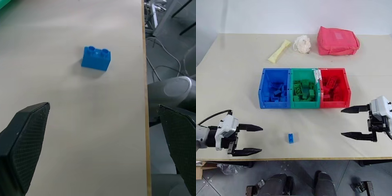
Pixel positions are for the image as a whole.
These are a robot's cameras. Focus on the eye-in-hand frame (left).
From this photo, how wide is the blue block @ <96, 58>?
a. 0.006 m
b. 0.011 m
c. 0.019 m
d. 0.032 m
d
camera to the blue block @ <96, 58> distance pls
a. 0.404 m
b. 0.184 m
b
